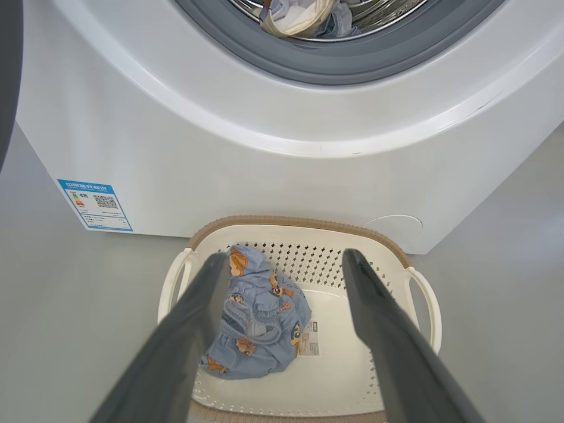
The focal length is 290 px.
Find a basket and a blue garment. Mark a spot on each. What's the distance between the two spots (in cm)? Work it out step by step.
Basket: at (295, 222), depth: about 38.1 cm
Blue garment: at (262, 321), depth: about 37.9 cm
Gap across the image: about 13.5 cm
Depth gap = 38.1 - 37.9 = 0.2 cm
Straight-line distance = sqrt(gap across the image^2 + depth gap^2) = sqrt(13.5^2 + 0.2^2) = 13.5 cm
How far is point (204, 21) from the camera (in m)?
0.234
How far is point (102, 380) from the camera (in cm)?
35.4
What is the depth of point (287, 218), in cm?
38.1
